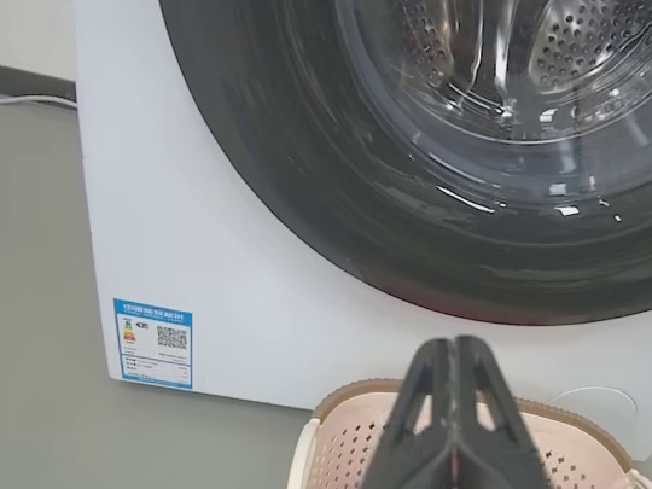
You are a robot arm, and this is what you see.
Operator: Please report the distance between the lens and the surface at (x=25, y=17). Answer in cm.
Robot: 108.0
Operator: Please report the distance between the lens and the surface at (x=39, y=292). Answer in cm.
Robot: 76.1
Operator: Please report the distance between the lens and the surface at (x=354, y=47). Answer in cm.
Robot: 40.8
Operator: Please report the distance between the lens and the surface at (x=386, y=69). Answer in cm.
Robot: 42.1
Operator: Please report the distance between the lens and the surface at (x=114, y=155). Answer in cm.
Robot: 48.4
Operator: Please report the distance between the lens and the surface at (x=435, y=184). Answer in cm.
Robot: 43.9
